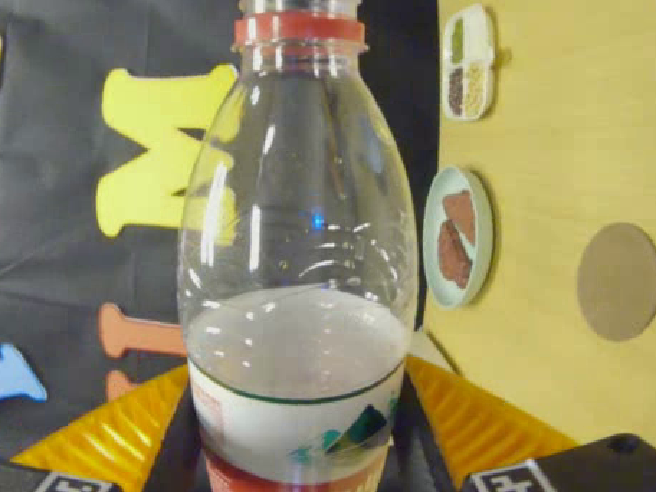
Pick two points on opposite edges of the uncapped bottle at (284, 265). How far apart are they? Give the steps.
Physical size ≈ 5.7 cm
Edges: (179, 265), (417, 265)
Size in pixels = 417 − 179 = 238 px
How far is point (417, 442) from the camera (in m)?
0.094
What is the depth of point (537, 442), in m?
0.082
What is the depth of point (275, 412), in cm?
9.8
